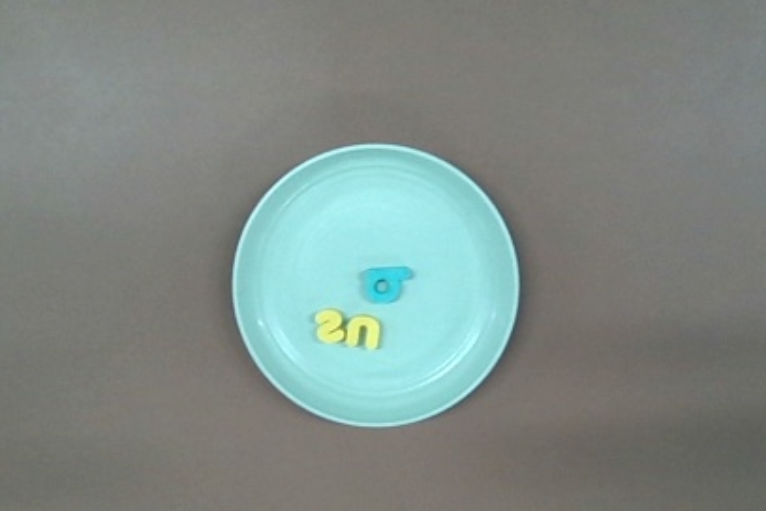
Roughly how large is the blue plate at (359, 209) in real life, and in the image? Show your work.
Physical size ≈ 19.8 cm
Edges: (233, 285), (517, 285)
Apparent size = 517 - 233 = 284 px
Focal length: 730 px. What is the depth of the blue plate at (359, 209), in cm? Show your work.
Distance from the camera = focal length · physical size / apparent size = 730 · 19.8 / 284 = 50.9 cm
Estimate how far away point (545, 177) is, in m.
0.510
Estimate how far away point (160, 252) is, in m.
0.533
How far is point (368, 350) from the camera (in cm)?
53.2
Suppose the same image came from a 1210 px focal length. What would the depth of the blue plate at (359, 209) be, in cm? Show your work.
Distance from the camera = focal length · physical size / apparent size = 1210 · 19.8 / 284 = 84.4 cm
